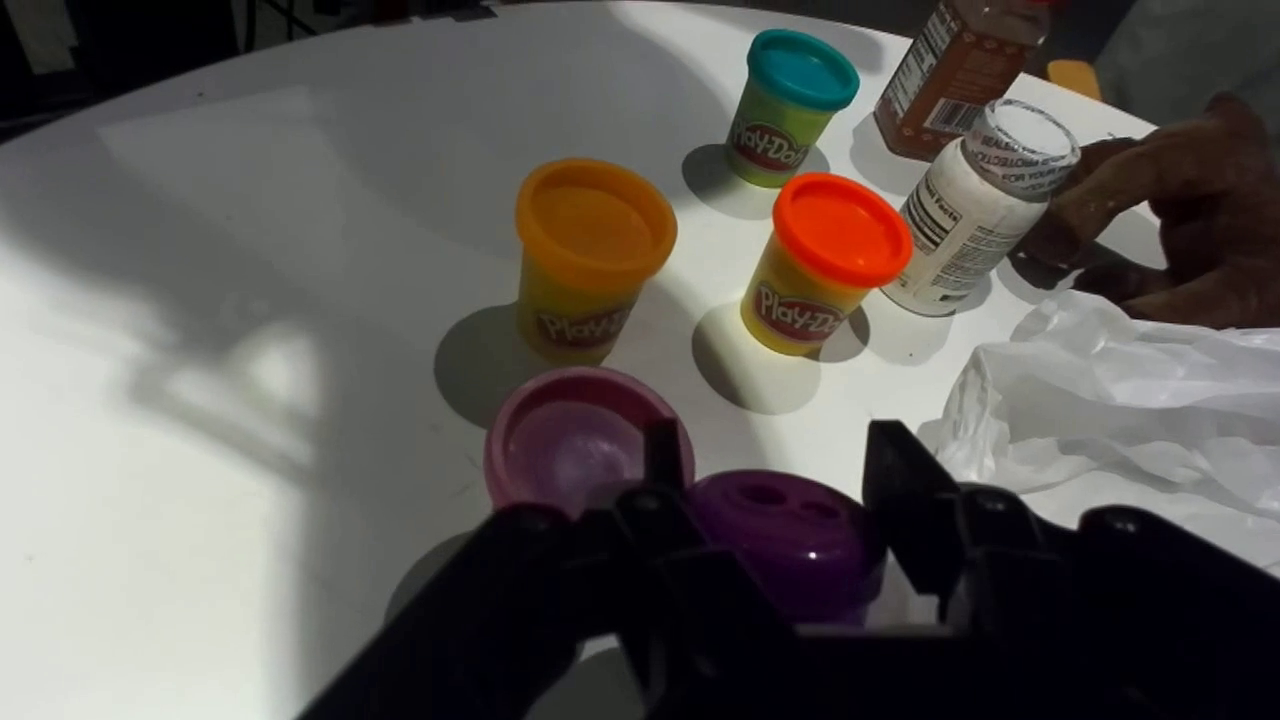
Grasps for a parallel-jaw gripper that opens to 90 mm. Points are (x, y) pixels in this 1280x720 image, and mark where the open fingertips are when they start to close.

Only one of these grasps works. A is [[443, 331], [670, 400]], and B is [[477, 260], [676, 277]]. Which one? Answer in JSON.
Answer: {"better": "B", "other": "slips"}

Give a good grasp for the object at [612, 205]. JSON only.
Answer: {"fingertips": [[476, 248], [683, 304]]}

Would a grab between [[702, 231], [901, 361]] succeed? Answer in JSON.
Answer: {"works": true}

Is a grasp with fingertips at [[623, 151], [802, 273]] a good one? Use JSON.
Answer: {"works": false, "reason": "finger_hits_object"}

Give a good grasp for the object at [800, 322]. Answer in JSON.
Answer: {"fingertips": [[730, 231], [895, 327]]}

